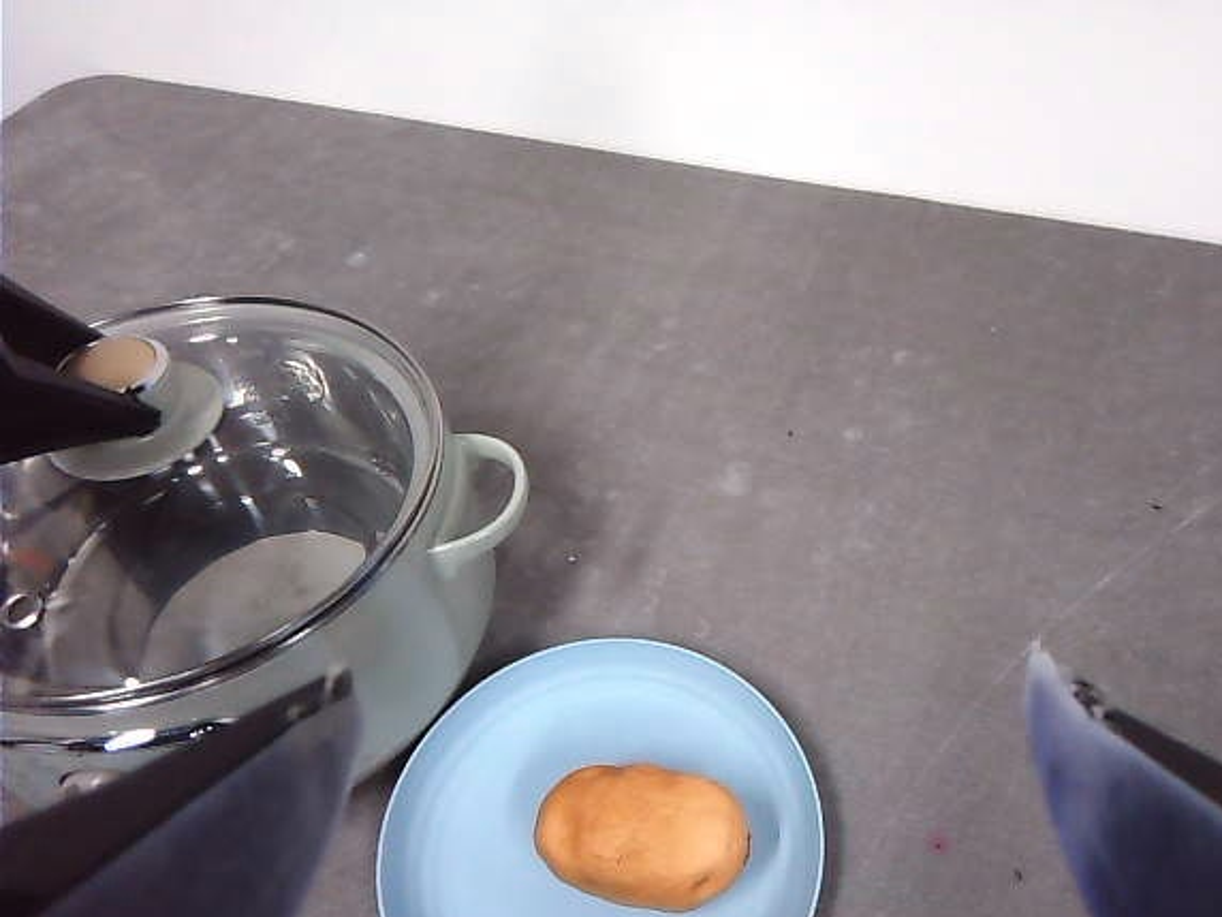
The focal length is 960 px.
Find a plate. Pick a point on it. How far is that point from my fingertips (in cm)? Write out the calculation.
Where the fingertips would meet: pixel (700, 695), depth ≈ 13.4 cm
Plate: pixel (494, 813), depth ≈ 46.3 cm
Ahead = object depth − fingertip depth = 46.3 − 13.4 = 32.9 cm
Right of the fingertips ≈ -9.9 cm
Down from the fingertips ≈ 12.0 cm
Total distance = √(ahead² + right² + down²) = √(32.9² + (-9.9)² + 12.0²) = 36.4 cm
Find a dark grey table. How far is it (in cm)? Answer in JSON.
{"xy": [898, 428], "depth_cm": 62.4}
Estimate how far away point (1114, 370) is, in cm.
65.3
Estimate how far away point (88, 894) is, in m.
0.077
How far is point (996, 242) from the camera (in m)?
0.749
